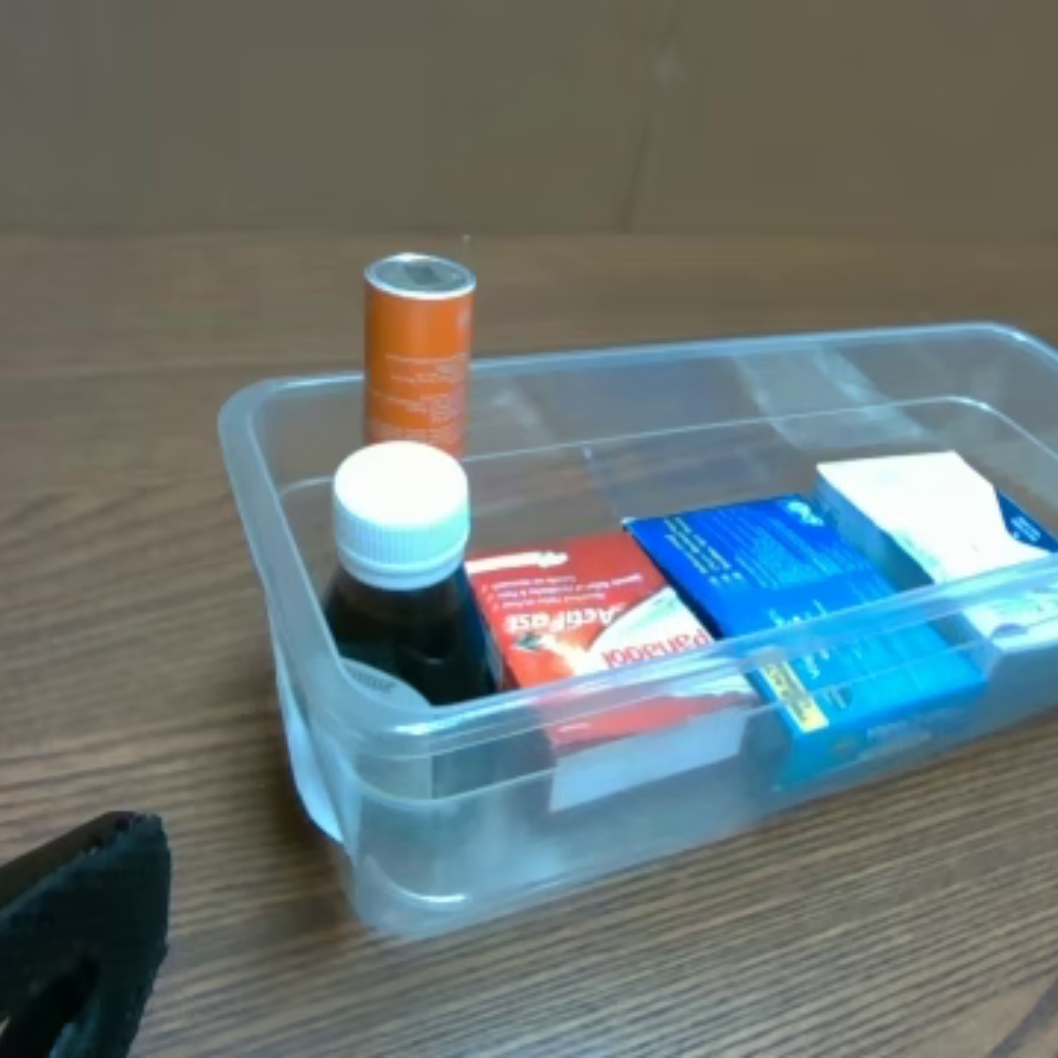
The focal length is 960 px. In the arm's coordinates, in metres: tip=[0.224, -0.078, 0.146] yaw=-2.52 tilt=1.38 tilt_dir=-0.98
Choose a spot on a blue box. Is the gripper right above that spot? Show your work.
Blue box: at (756, 559)
Where the gripper would land: below the image
Error right in the image: about 0.072 m
Error up in the image: about 0.215 m
Image right, in the arm's axes = (cos(yaw), sin(yaw)) = (cos(-2.52), sin(-2.52)) = (-0.813, -0.582)
Image up, in the arm's axes = (-sin(yaw), cos(yaw)) = (0.582, -0.813)
Move = error right * image right + error up * image up = 0.072 * (-0.813, -0.582) + 0.215 * (0.582, -0.813) = (0.067, -0.217) m
Target = tip + move = (0.224, -0.078) + (0.067, -0.217) = (0.291, -0.295) m
Length of the move = sqrt(0.067^2 + (-0.217)^2) = 0.227 m
Lined up (within 0.02 m)? 0.227 >= 0.02, so no
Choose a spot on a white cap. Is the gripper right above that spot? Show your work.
White cap: at (398, 486)
Where the gripper would land: below the image
Error right in the image: about -0.042 m
Error up in the image: about 0.121 m
Image right, in the arm's axes = (cos(yaw), sin(yaw)) = (cos(-2.52), sin(-2.52)) = (-0.813, -0.582)
Image up, in the arm's axes = (-sin(yaw), cos(yaw)) = (0.582, -0.813)
Move = error right * image right + error up * image up = -0.042 * (-0.813, -0.582) + 0.121 * (0.582, -0.813) = (0.105, -0.074) m
Target = tip + move = (0.224, -0.078) + (0.105, -0.074) = (0.329, -0.152) m
Length of the move = sqrt(0.105^2 + (-0.074)^2) = 0.128 m
Lined up (within 0.02 m)? 0.128 >= 0.02, so no
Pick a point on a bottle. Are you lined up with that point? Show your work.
Bottle: at (398, 603)
Where the gripper would land: below the image
Error right in the image: about -0.039 m
Error up in the image: about 0.109 m
Image right, in the arm's axes = (cos(yaw), sin(yaw)) = (cos(-2.52), sin(-2.52)) = (-0.813, -0.582)
Image up, in the arm's axes = (-sin(yaw), cos(yaw)) = (0.582, -0.813)
Move = error right * image right + error up * image up = -0.039 * (-0.813, -0.582) + 0.109 * (0.582, -0.813) = (0.095, -0.066) m
Target = tip + move = (0.224, -0.078) + (0.095, -0.066) = (0.319, -0.144) m
Length of the move = sqrt(0.095^2 + (-0.066)^2) = 0.116 m
Lined up (within 0.02 m)? 0.116 >= 0.02, so no
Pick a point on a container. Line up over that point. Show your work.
Container: at (639, 430)
Where the gripper would land: below the image
Error right in the image: about 0.022 m
Error up in the image: about 0.233 m
Image right, in the arm's axes = (cos(yaw), sin(yaw)) = (cos(-2.52), sin(-2.52)) = (-0.813, -0.582)
Image up, in the arm's axes = (-sin(yaw), cos(yaw)) = (0.582, -0.813)
Move = error right * image right + error up * image up = 0.022 * (-0.813, -0.582) + 0.233 * (0.582, -0.813) = (0.118, -0.202) m
Target = tip + move = (0.224, -0.078) + (0.118, -0.202) = (0.342, -0.280) m
Length of the move = sqrt(0.118^2 + (-0.202)^2) = 0.234 m
Lined up before moving (within 0.02 m)? 0.234 >= 0.02, so no
